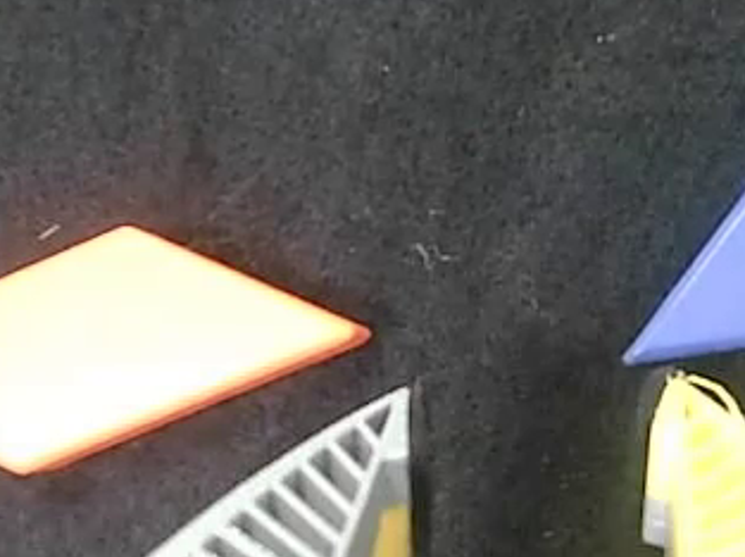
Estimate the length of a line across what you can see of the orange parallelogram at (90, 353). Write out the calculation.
Real span: about 2.9 cm
Opposite edges: (52, 259), (125, 440)
Span in the image = sqrt((125 - 52)^2 + (440 - 259)^2) = 195 px
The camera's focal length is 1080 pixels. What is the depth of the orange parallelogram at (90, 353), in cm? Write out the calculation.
Depth = focal length * real span / span in the image = 1080 * 2.9 / 195 = 16.1 cm
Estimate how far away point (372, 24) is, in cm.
15.4
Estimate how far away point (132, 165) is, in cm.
15.8
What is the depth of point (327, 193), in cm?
15.3
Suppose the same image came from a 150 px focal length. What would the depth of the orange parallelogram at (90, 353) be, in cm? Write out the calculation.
Depth = focal length * real span / span in the image = 150 * 2.9 / 195 = 2.2 cm
